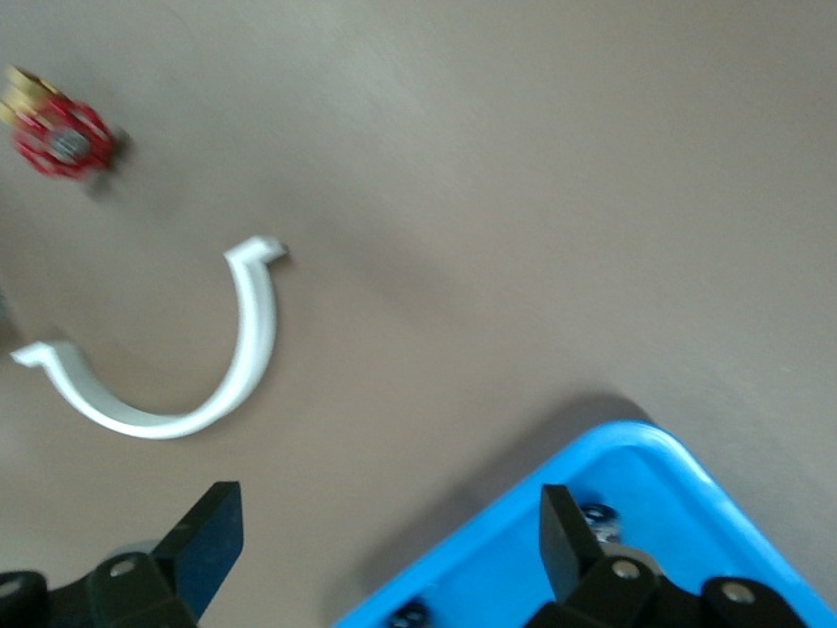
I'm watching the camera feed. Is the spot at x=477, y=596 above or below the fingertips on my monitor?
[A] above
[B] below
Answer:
B
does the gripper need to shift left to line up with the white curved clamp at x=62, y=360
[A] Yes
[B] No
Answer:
A
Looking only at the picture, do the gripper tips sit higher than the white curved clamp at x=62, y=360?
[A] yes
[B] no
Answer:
B
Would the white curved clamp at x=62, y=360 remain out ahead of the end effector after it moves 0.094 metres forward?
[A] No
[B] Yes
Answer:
B
